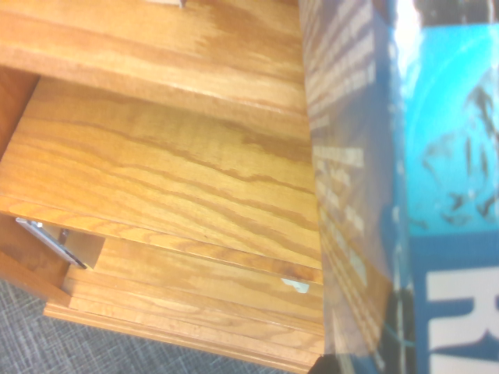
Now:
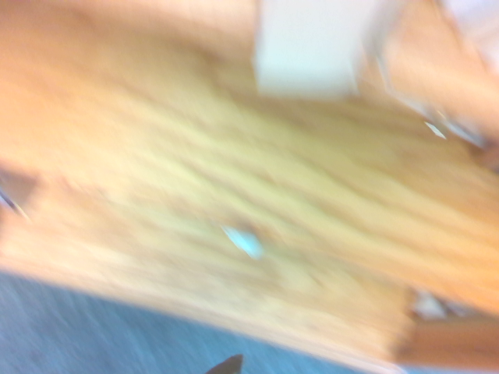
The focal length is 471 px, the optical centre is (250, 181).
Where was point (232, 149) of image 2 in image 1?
[269, 197]
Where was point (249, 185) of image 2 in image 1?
[288, 229]
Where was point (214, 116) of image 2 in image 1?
[250, 168]
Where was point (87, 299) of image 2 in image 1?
[158, 352]
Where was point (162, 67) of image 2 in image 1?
[199, 130]
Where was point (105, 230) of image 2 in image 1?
[168, 284]
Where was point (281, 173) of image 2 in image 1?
[318, 214]
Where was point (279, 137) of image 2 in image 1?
[313, 181]
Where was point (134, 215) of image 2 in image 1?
[193, 267]
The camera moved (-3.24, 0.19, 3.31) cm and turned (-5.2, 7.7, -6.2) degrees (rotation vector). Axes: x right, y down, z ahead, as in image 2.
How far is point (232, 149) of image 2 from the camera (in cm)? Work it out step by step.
Same point in image 1: (269, 197)
Lens distortion: small
Without the rotation = (269, 197) rotated by (5.2, -7.7, 6.2) degrees = (206, 153)
Parallax in x = 206 - 232 = -26 px
Pixels from centre = 206 - 250 = -44 px
Depth = (focal length * move right - pixels from centre * move ahead) / parallax = (471 * (-3.24) - (-44) * 3.31) / (-26) = (-1526.04 - (-145.64)) / (-26) = -1380.4 / (-26) = 53.1 cm
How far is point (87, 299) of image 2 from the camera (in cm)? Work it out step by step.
Same point in image 1: (158, 352)
Lens distortion: small
Without the rotation = (158, 352) rotated by (5.2, -7.7, 6.2) degrees = (78, 296)
Parallax in x = 78 - 87 = -9 px, too small to triangulate
Depth: about 89.4 cm
